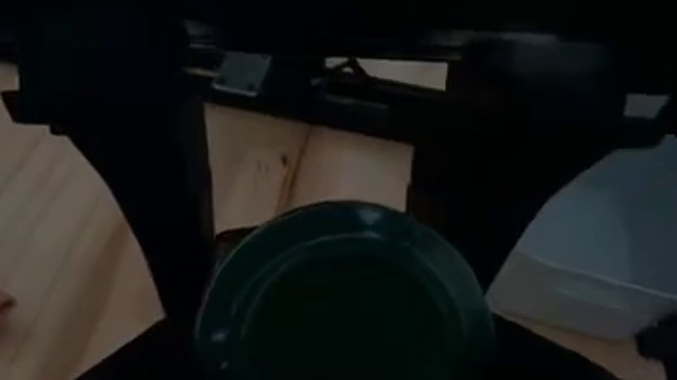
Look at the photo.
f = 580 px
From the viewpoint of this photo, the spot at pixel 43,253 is 47.0 cm away.
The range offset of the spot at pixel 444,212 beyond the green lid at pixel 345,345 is 4.4 cm.
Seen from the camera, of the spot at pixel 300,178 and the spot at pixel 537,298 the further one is the spot at pixel 300,178.
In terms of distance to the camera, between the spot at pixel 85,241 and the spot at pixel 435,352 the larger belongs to the spot at pixel 85,241.
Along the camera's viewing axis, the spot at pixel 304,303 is 8.4 cm out.
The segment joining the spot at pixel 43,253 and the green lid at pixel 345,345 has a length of 46.3 cm.
